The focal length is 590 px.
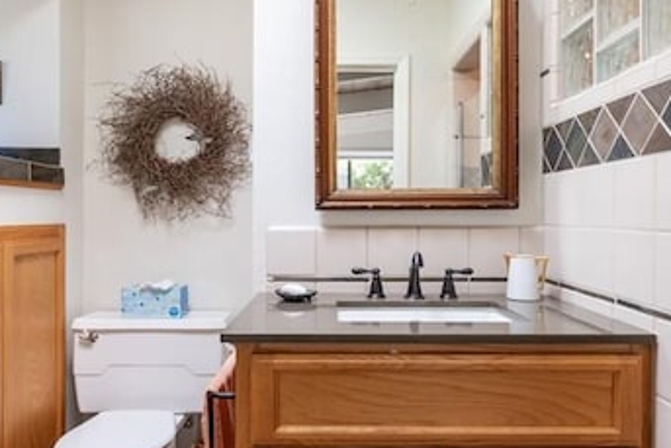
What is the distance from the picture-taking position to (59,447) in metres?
1.78

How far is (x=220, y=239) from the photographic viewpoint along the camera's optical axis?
7.79 ft

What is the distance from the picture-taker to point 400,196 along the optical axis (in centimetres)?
177

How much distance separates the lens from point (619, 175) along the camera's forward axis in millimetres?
1319

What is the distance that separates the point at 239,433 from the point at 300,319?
0.29 metres

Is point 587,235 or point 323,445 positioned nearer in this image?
point 323,445

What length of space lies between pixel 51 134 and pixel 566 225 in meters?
1.80

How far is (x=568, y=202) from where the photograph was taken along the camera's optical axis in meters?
1.62

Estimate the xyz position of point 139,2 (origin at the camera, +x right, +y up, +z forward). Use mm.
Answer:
(-793, 894, 2395)

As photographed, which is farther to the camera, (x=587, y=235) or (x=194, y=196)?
(x=194, y=196)

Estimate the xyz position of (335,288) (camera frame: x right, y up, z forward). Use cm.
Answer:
(0, -20, 182)

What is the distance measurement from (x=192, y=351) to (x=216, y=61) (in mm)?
1142

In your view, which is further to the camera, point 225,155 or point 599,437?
point 225,155

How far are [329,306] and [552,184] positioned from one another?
0.74 meters

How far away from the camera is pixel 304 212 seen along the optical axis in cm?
183

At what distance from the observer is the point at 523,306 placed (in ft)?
5.28

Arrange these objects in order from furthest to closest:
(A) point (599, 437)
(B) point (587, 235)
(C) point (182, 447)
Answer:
(C) point (182, 447), (B) point (587, 235), (A) point (599, 437)

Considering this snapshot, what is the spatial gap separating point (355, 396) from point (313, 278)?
0.66m

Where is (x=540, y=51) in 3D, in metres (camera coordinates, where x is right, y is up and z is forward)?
(0.62, 0.52, 1.78)

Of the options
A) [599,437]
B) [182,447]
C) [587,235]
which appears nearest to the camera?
[599,437]

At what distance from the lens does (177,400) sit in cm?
207

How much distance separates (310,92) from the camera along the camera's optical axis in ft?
5.96

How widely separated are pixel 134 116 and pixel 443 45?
1.26 m
